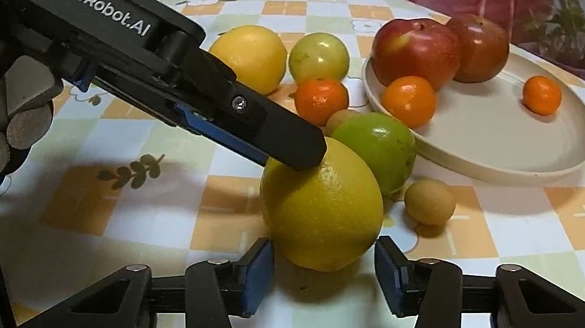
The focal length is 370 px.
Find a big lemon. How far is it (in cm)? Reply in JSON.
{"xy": [249, 55], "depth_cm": 24.9}
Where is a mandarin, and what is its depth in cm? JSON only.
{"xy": [321, 100], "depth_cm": 24.3}
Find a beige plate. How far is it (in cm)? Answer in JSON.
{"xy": [515, 153], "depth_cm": 24.1}
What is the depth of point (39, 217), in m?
0.183
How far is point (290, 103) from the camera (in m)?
0.281
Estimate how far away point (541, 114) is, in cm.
27.6
